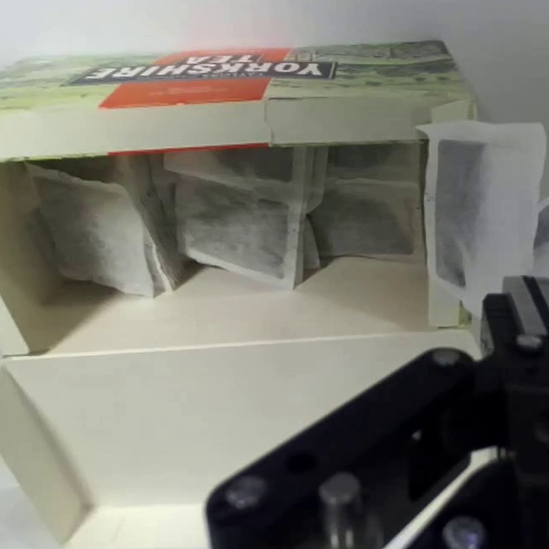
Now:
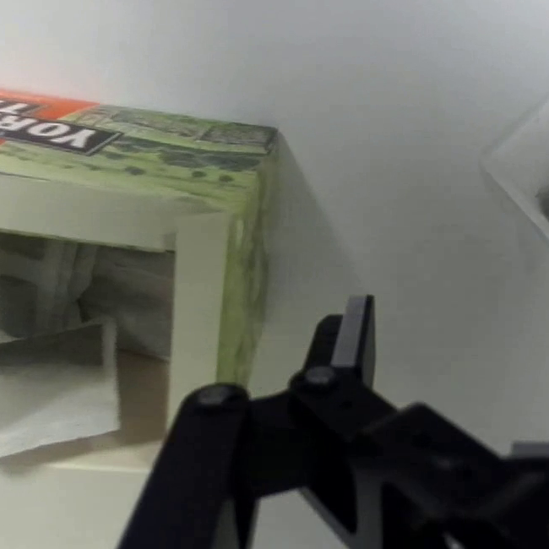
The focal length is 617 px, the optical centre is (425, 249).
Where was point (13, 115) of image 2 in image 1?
[252, 62]
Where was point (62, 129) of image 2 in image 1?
[295, 66]
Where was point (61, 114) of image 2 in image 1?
[281, 57]
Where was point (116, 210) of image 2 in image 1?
[380, 112]
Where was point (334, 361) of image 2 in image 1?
on the gripper
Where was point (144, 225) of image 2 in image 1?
[403, 121]
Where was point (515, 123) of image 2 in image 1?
out of view
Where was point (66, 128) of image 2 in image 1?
[296, 65]
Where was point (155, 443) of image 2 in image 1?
[408, 312]
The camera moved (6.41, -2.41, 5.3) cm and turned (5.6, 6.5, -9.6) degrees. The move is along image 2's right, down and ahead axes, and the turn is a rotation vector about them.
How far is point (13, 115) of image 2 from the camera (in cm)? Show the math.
Match in image 1: (252, 62)
Lens distortion: small
With the camera's turn undone = (252, 62) rotated by (-5.6, -6.5, 9.6) degrees = (209, 88)
Shift in x = 209 − 13 = 196 px
Pixels from centre = 209 − 425 = -216 px
Depth = (focal length × move right − pixels from centre × move ahead) / shift = (617 × 6.41 − (-216) × 5.3) / 196 = (3954.97 − (-1144.8)) / 196 = 5099.77 / 196 = 26.0 cm
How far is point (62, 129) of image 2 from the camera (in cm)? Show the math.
Match in image 1: (295, 66)
Lens distortion: small
With the camera's turn undone = (295, 66) rotated by (-5.6, -6.5, 9.6) degrees = (252, 101)
Shift in x = 252 − 62 = 190 px
Pixels from centre = 252 − 425 = -173 px
Depth = (focal length × move right − pixels from centre × move ahead) / shift = (617 × 6.41 − (-173) × 5.3) / 190 = (3954.97 − (-916.9)) / 190 = 4871.87 / 190 = 25.6 cm
